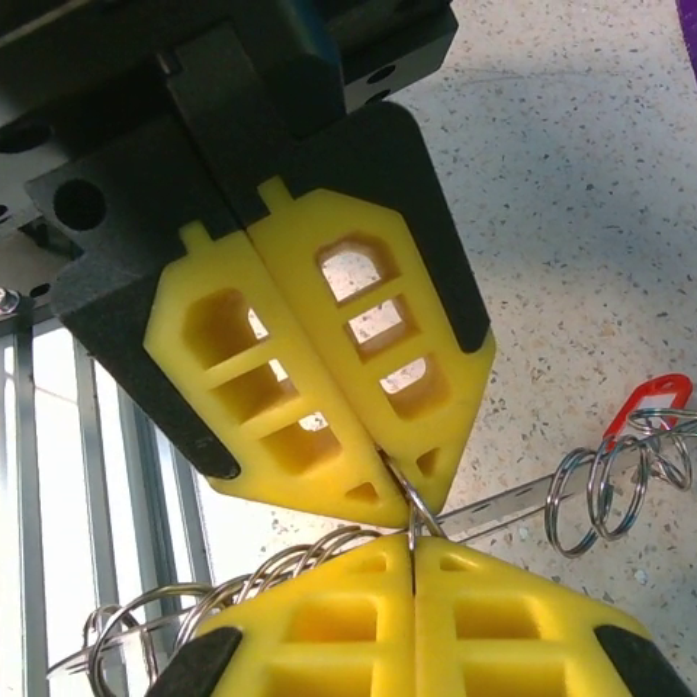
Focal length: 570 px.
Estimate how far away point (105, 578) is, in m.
0.22
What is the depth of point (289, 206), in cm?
7.3
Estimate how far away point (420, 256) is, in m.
0.08
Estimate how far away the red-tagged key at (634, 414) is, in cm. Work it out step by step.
Real span ≈ 4.0 cm
Endpoints: (604, 434), (689, 379)
Apparent span = √((689 − 604)² + (434 − 379)²) = 101 px
Depth = focal length × real span / apparent span = 570 × 4.0 / 101 = 22.6 cm
